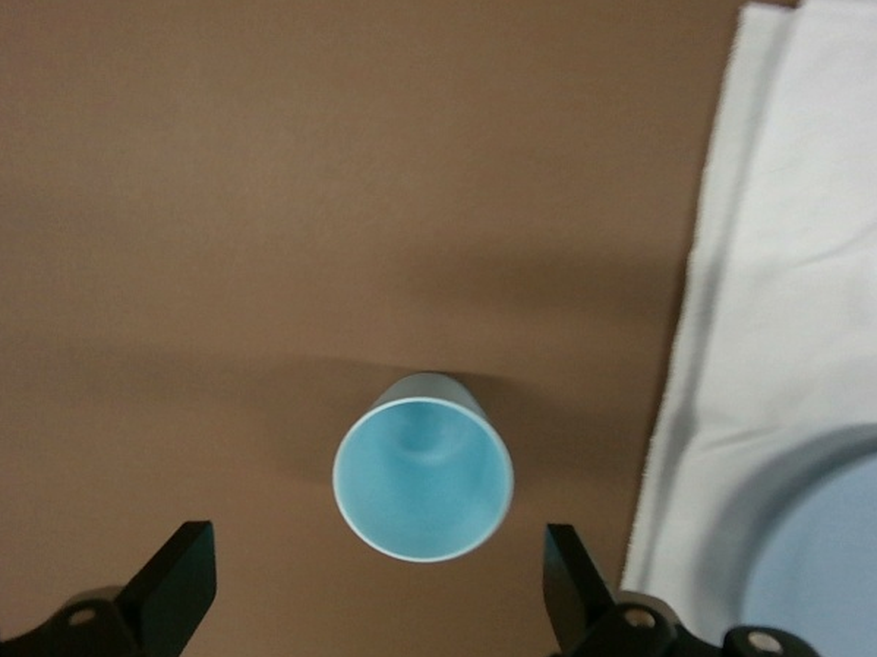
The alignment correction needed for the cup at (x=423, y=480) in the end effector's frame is 1.5cm to the right and 2.8cm down.
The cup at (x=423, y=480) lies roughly 15.3cm from the fingertips.
